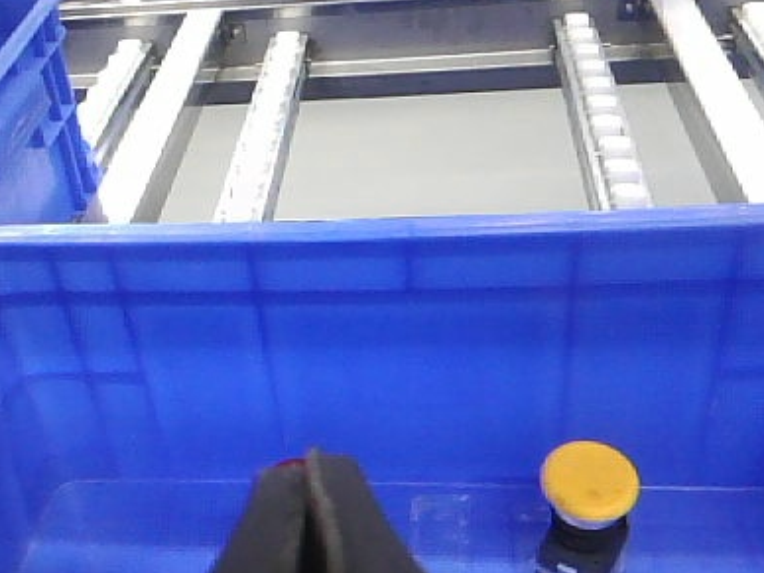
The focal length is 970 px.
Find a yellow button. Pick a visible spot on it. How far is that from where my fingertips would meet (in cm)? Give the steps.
Where the fingertips would meet: at (314, 537), depth ≈ 11.7 cm
Yellow button: at (591, 481), depth ≈ 39.9 cm
Ahead = object depth - fingertip depth = 39.9 - 11.7 = 28.2 cm
Right of the fingertips ≈ 12.1 cm
Down from the fingertips ≈ 5.4 cm
Straight-line distance = √(ahead² + right² + down²) = √(28.2² + 12.1² + 5.4²) = 31.2 cm
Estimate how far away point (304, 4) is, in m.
1.054
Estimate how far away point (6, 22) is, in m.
0.732
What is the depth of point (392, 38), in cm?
106.1
